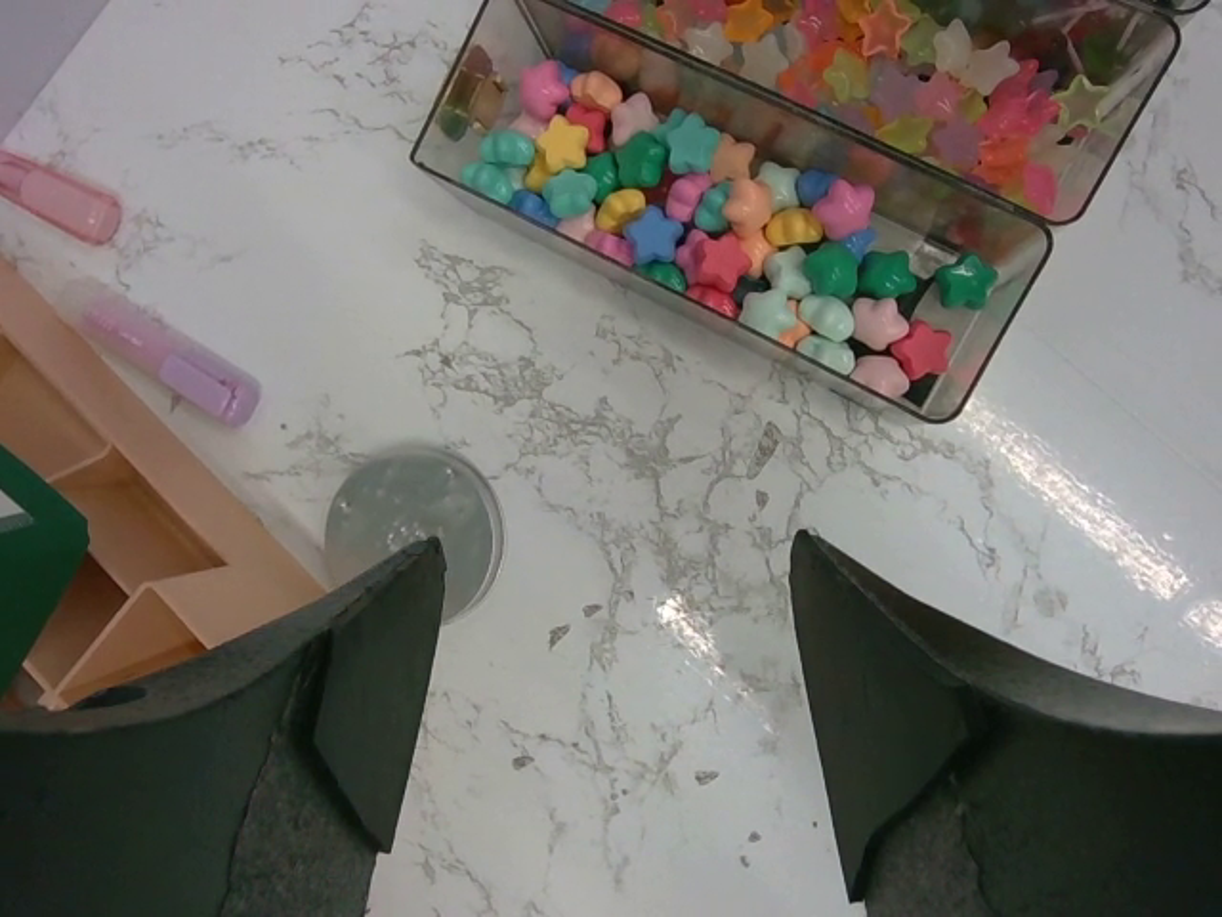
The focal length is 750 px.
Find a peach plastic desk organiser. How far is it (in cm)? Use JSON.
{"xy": [163, 554], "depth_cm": 33.8}
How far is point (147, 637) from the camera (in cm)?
31.4
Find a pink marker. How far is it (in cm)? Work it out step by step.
Location: (65, 201)
Edges: (45, 220), (65, 176)
Size in pixels = sqrt((65 - 45)**2 + (220 - 176)**2) = 48 px
Real size ~ 2.4 cm
Depth = focal length * real size / size in pixels = 750 * 2.4 / 48 = 37.5 cm
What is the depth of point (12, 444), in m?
0.363
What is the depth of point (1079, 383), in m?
0.311
